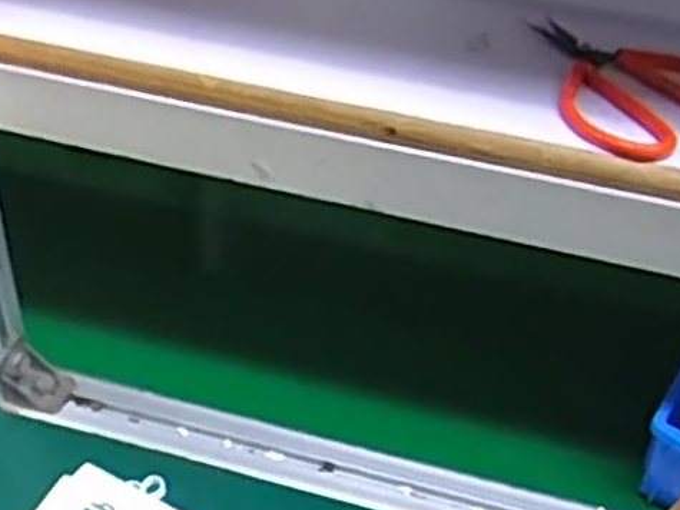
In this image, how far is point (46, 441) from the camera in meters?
0.570

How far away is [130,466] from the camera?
0.555 meters

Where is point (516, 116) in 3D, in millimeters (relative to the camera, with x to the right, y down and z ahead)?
(86, -67, 477)

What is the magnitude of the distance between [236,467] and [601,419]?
223 millimetres

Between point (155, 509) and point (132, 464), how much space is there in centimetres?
5.3

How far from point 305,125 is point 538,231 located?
0.395 ft

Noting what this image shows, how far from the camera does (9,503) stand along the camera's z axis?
522mm

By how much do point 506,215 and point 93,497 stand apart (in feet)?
0.845

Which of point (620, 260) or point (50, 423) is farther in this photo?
point (50, 423)

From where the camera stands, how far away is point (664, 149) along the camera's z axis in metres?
0.436

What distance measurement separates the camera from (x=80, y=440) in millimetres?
573

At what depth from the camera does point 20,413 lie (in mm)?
587

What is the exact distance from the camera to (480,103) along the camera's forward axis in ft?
1.613

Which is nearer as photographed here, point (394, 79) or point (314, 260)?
point (394, 79)

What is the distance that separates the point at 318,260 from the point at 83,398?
197 mm

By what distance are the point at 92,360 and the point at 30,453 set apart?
0.092 meters

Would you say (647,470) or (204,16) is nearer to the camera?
(647,470)

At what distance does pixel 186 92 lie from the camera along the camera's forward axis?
46.7 centimetres

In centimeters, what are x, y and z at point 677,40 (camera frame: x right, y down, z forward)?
(19.3, -12.2, 55.7)

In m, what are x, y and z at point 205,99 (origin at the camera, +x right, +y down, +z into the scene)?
(-0.064, -0.074, 0.465)

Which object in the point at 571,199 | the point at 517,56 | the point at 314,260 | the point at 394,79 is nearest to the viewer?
the point at 571,199

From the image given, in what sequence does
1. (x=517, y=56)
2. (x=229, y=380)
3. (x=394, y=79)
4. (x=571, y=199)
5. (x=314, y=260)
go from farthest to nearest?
(x=314, y=260), (x=229, y=380), (x=394, y=79), (x=517, y=56), (x=571, y=199)

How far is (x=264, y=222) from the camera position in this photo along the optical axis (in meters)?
0.736
